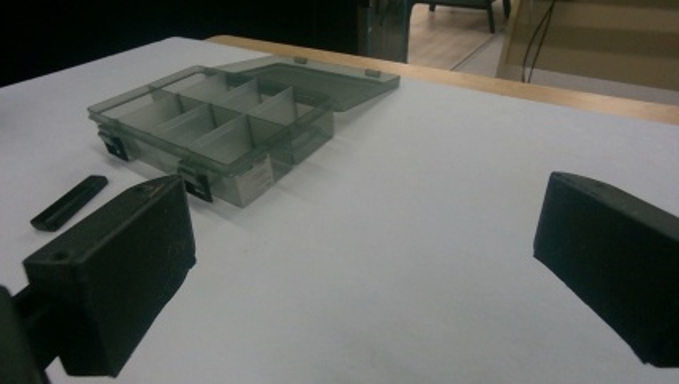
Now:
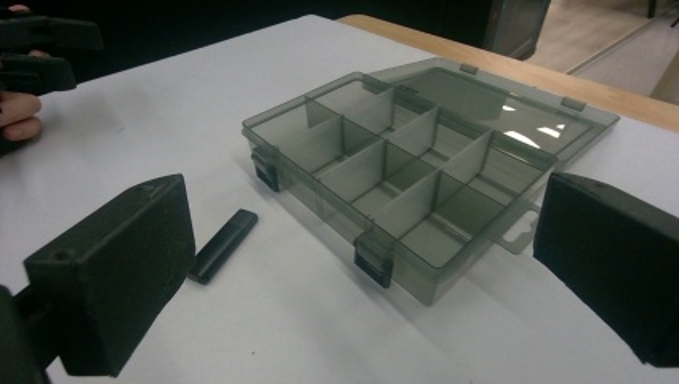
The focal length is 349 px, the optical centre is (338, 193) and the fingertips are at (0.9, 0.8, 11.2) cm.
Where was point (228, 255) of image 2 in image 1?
[78, 207]
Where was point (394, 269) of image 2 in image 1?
[210, 184]
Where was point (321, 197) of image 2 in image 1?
[152, 146]
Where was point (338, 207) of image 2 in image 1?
[164, 148]
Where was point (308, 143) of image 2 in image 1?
[147, 115]
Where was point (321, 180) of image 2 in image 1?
[150, 132]
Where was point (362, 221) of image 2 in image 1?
[182, 153]
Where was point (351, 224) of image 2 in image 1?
[174, 158]
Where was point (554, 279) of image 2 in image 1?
[338, 175]
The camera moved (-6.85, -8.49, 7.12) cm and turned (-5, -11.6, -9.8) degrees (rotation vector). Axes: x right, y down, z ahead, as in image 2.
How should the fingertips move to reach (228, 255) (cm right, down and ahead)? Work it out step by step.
Same point in image 1: (78, 207)
Lens distortion: small
Without the rotation = (78, 207) rotated by (5, 11.6, 9.8) degrees = (177, 143)
Shift in y = 143 − 255 = -112 px
Pixels from centre = 143 − 193 = -50 px
Depth = (focal length × move down − pixels from centre × move ahead) / shift = (349 × (-8.49) − (-50) × 7.12) / (-112) = (-2963.01 − (-356)) / (-112) = -2607.01 / (-112) = 23.3 cm
Right of the camera = (x − centre x) × depth / focal length = (228 − 338) × 23.3 / 349 = -7.3 cm
Down from the camera = (y − centre y) × depth / focal length = (255 − 193) × 23.3 / 349 = 4.1 cm
Offset = (right, down, depth) − fingertips = (-7.3, 4.1, 23.3) − (0.9, 0.8, 11.2) = (-8.2, 3.3, 12.1) cm
Between the fingers? no
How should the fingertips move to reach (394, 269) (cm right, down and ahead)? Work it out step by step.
Same point in image 1: (210, 184)
Lens distortion: small
Without the rotation = (210, 184) rotated by (5, 11.6, 9.8) degrees = (290, 140)
Shift in y = 140 − 269 = -129 px
Pixels from centre = 140 − 193 = -53 px
Depth = (focal length × move down − pixels from centre × move ahead) / shift = (349 × (-8.49) − (-53) × 7.12) / (-129) = (-2963.01 − (-377.36)) / (-129) = -2585.65 / (-129) = 20.0 cm
Right of the camera = (x − centre x) × depth / focal length = (394 − 338) × 20.0 / 349 = 3.2 cm
Down from the camera = (y − centre y) × depth / focal length = (269 − 193) × 20.0 / 349 = 4.4 cm
Offset = (right, down, depth) − fingertips = (3.2, 4.4, 20.0) − (0.9, 0.8, 11.2) = (2.3, 3.6, 8.8) cm
Between the fingers? no
